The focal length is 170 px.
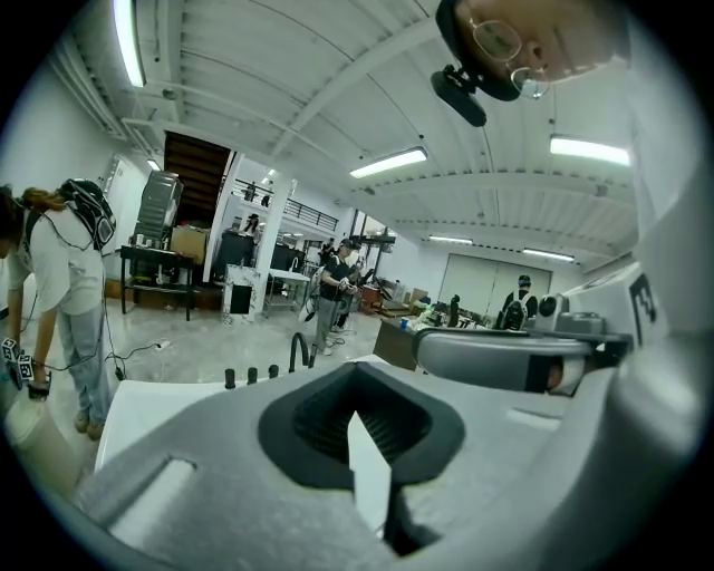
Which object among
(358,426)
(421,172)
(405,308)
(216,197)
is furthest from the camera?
(405,308)

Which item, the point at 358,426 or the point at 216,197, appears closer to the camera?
the point at 358,426

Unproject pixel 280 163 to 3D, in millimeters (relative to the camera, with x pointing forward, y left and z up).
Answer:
(2415, 1314, 2068)

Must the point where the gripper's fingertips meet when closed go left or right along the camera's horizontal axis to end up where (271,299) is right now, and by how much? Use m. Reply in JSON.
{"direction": "left", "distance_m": 1.495}

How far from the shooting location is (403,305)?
545.0 centimetres

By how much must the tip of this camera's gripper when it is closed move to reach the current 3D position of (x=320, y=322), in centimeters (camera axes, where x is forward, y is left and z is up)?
(200.0, 46.9, -46.8)

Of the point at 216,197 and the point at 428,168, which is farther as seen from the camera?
the point at 216,197

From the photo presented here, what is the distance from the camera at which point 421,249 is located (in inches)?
210.86

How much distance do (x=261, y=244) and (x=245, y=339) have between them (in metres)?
1.554

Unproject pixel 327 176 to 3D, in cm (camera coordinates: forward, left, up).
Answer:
(307.5, 59.1, 215.7)

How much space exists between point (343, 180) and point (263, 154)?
5.123ft

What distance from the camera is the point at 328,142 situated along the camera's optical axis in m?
1.996

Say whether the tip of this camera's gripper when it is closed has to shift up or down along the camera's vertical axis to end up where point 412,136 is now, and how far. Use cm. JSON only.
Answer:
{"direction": "up", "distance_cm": 177.7}

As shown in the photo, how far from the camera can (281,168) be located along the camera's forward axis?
97.05 inches

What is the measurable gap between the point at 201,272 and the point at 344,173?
309.1 cm

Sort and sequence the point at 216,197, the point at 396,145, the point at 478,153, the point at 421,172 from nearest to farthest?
the point at 478,153 < the point at 396,145 < the point at 421,172 < the point at 216,197

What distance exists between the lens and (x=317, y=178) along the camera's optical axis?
2.993 m

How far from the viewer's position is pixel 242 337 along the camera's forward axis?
1873 mm

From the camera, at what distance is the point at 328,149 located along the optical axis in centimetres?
219.3

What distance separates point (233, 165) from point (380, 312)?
4.947 metres

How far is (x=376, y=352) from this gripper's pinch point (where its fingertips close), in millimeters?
1655

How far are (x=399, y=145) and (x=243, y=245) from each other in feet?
9.468

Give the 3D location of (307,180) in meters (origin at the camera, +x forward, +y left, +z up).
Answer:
(2.963, 0.971, 2.029)

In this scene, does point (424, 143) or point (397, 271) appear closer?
point (424, 143)

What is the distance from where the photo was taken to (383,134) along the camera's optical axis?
65.28 inches

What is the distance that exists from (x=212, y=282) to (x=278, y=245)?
4.535ft

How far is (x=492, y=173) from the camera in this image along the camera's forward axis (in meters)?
1.613
